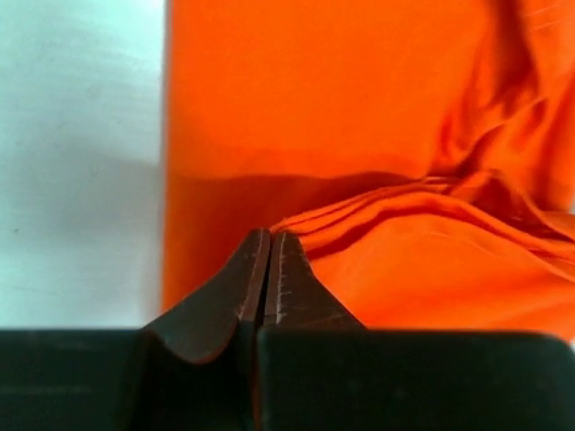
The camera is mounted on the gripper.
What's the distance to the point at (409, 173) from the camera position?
8.6 inches
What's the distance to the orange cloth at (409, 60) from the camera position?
7.6 inches
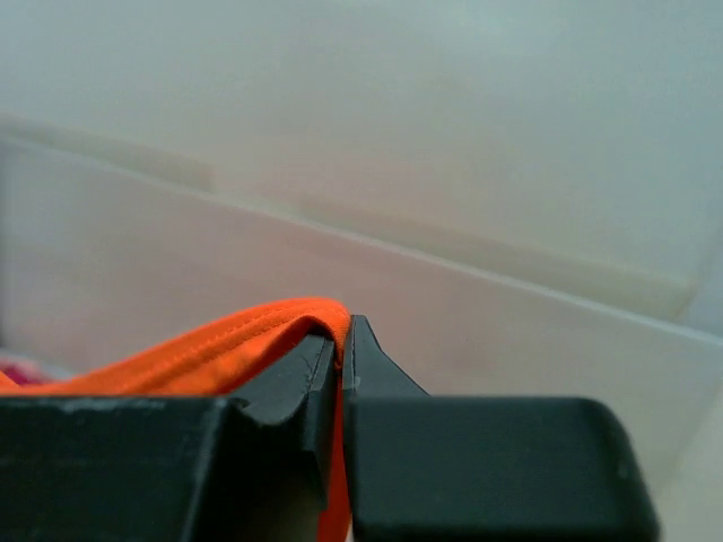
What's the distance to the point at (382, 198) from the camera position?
23.5 inches
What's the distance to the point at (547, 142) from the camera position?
20.6 inches
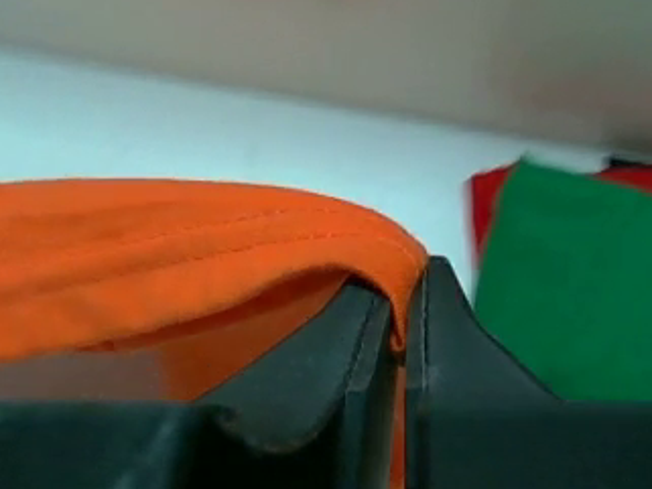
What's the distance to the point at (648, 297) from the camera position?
24.3 inches
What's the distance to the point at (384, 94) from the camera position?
29.2 inches
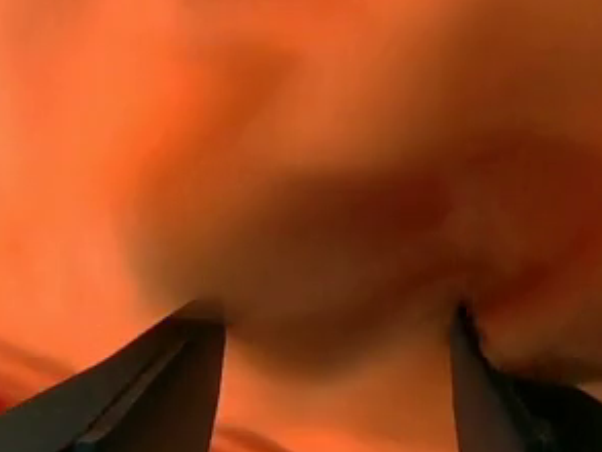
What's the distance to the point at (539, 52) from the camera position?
4.0 inches
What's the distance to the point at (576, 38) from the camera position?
3.9 inches
